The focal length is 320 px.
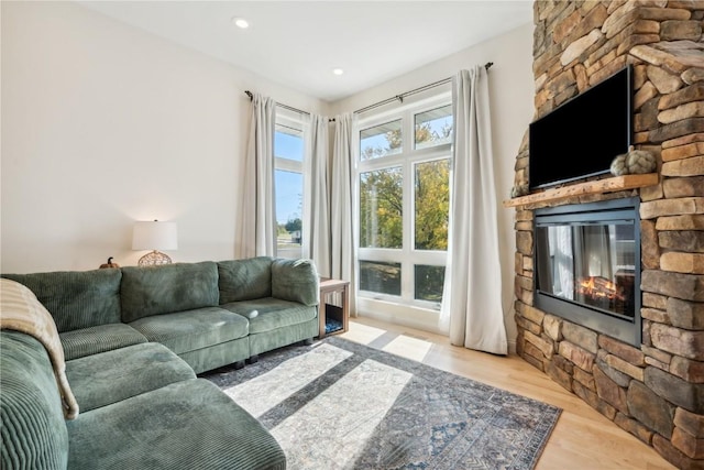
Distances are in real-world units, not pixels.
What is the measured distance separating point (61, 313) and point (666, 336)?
11.5ft

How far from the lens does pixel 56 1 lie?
252 cm

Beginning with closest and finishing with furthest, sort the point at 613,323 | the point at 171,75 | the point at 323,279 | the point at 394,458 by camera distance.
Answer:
the point at 394,458 < the point at 613,323 < the point at 171,75 < the point at 323,279

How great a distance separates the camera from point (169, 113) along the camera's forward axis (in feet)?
10.2

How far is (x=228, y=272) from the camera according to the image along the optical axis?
3020 millimetres

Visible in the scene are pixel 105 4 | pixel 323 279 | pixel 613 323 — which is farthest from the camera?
pixel 323 279

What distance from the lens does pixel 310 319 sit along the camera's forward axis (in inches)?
119

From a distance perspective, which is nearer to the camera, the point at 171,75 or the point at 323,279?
the point at 171,75

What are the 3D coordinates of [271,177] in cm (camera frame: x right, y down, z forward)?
(-93, -66, 373)

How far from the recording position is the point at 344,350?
9.48 ft

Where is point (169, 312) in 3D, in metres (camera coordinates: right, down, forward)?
(-1.45, 0.61, 2.57)

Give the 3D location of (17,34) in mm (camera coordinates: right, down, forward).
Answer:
(-2439, -1458, 2355)

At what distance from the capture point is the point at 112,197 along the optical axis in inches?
110

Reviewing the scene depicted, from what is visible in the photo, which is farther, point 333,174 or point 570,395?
point 333,174

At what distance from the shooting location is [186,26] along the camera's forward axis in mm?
2893

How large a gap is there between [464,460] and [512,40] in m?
3.25

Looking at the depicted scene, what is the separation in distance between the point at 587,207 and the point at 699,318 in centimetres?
82

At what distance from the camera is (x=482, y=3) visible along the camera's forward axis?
2578 mm

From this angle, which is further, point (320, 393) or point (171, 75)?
point (171, 75)

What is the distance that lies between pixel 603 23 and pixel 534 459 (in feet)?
8.23

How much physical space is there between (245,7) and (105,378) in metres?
2.77

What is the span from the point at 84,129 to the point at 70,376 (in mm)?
2110

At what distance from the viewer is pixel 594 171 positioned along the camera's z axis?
2.02 metres
